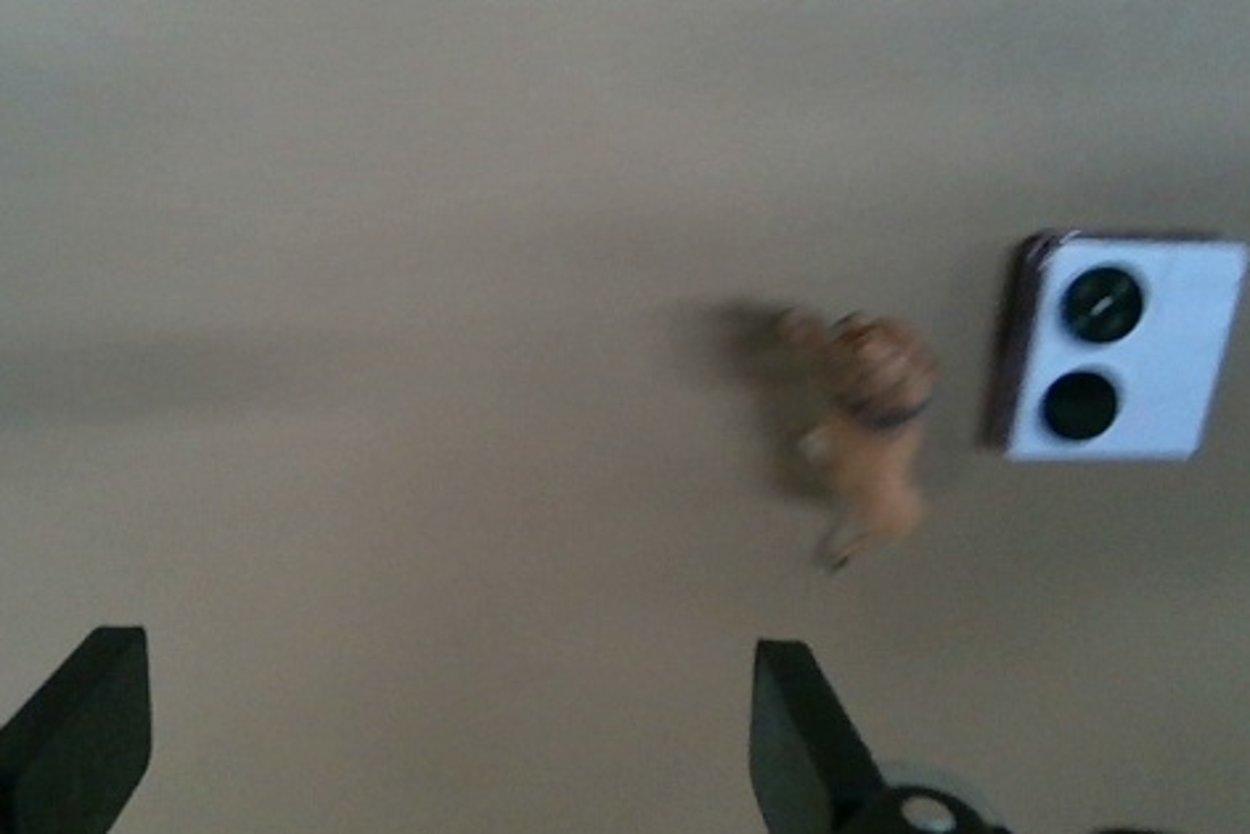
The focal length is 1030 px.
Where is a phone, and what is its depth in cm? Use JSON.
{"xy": [1124, 345], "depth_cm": 36.6}
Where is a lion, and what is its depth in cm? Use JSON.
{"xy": [867, 419], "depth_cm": 32.0}
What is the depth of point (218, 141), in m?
0.346
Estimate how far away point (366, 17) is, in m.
0.334
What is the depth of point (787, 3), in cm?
33.8
